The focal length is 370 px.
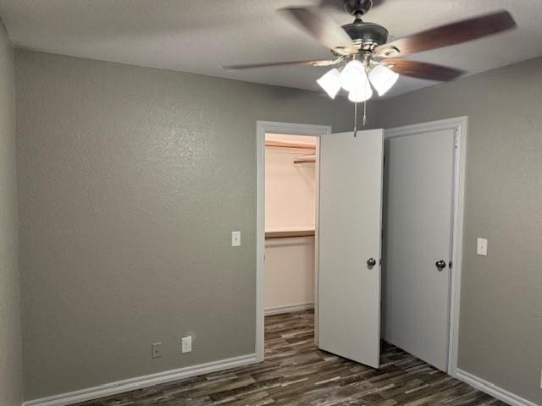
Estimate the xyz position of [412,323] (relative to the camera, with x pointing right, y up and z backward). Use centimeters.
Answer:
(126, -108, -333)

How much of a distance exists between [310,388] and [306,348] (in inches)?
27.5

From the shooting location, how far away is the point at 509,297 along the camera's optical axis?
8.45 feet

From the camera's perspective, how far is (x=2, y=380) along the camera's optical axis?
1.88 meters

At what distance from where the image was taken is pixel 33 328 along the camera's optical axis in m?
2.44

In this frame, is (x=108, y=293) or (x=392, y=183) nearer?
(x=108, y=293)

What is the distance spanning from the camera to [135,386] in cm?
274

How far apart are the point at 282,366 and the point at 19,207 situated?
2.29 meters

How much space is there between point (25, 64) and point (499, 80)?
125 inches

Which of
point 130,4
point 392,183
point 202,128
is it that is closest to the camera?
point 130,4

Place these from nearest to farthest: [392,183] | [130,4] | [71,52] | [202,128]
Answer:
1. [130,4]
2. [71,52]
3. [202,128]
4. [392,183]

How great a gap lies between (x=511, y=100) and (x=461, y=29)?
1046mm

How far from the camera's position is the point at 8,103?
213cm

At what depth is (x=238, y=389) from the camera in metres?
2.76

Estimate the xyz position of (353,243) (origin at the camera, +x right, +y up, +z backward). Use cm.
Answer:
(70, -34, -316)

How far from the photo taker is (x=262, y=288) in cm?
317

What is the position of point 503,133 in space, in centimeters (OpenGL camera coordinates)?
(163, 49, -260)

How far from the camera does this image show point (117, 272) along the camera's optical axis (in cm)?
265

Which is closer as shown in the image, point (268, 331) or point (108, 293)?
point (108, 293)

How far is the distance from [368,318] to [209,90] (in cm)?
225

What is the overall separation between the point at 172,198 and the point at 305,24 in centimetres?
164

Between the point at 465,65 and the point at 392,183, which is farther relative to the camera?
the point at 392,183

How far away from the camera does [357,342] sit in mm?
3176
